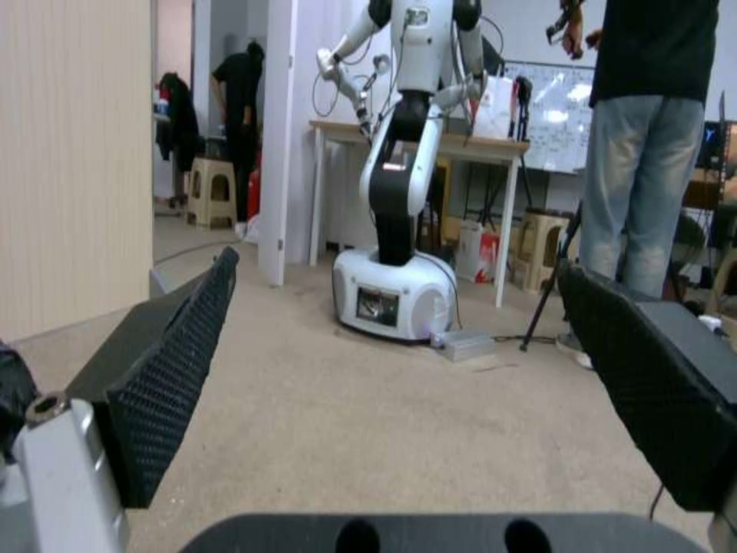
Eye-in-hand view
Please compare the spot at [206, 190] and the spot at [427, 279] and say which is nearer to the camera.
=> The spot at [427, 279] is closest.
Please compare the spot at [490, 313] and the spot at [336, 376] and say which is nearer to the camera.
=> The spot at [336, 376] is closest.
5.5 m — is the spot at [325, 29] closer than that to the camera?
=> Yes.
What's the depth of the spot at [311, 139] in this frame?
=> Looks like 2.30 m.
